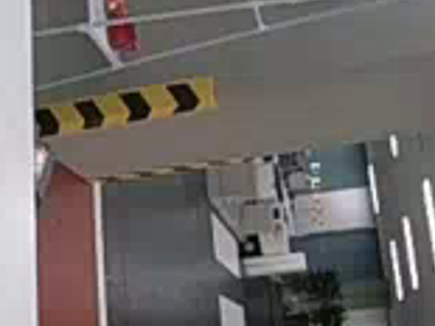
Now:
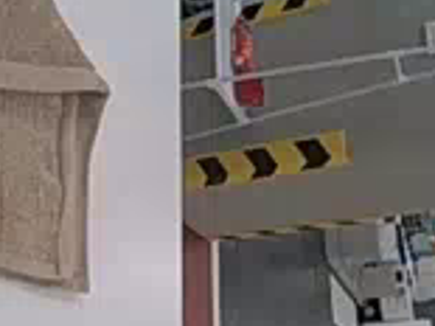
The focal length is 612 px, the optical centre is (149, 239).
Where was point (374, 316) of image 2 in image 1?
[254, 251]
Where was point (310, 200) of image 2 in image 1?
[182, 143]
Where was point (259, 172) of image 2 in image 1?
[134, 116]
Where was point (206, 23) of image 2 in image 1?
out of view
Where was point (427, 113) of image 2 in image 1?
[286, 61]
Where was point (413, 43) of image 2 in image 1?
out of view
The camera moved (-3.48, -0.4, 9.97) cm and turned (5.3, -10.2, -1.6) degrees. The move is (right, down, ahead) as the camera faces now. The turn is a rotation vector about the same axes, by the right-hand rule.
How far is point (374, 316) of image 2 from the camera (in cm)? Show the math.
Same point in image 1: (254, 251)
Lens distortion: small
With the camera's turn undone = (254, 251) rotated by (-5.3, 10.2, 1.6) degrees = (371, 315)
Parallax in x = 371 − 374 = -3 px, too small to triangulate
Depth by eye ≈ 866.0 cm
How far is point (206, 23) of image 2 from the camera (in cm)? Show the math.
Same point in image 1: out of view, so can't triangulate
Depth by eye ≈ 248.0 cm
